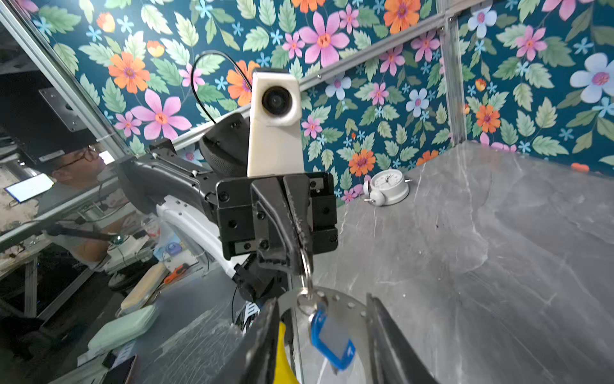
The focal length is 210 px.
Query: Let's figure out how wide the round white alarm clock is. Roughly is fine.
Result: Something like 13 centimeters.
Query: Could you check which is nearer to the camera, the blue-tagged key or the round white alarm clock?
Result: Should be the blue-tagged key.
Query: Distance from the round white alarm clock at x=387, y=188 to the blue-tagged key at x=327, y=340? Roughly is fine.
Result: Somewhere around 56 centimeters.
